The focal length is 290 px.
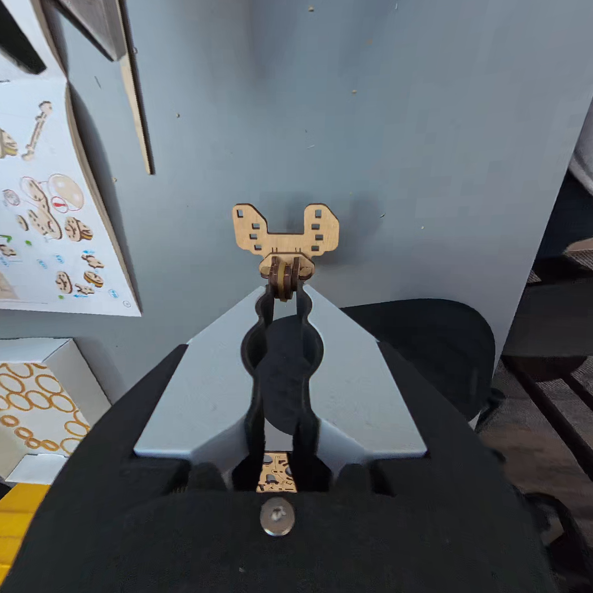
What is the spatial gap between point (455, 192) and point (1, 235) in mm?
305

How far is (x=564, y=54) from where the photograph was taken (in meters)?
0.145

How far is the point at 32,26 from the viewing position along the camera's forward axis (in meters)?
0.150

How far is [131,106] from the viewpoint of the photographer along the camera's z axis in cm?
16.6

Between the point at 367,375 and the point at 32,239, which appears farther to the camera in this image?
the point at 32,239

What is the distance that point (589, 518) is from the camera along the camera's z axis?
1.473 meters

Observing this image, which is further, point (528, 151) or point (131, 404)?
point (528, 151)

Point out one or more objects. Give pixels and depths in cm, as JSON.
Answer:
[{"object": "counter", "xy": [409, 117], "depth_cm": 16.0}, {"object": "punched wooden sheet", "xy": [276, 471], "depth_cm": 31.5}]

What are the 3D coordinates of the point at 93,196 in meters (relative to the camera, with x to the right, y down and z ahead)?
(-0.129, -0.062, 0.184)

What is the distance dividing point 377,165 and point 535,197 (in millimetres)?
90

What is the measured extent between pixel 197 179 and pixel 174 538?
0.183 metres

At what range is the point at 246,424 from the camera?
68 mm

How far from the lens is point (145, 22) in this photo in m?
0.152

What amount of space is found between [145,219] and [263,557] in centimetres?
20.6

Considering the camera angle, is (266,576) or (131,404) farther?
(131,404)

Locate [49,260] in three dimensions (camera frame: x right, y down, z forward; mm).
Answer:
(-185, -25, 212)

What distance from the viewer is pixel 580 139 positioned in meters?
0.233

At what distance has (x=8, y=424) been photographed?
323 mm
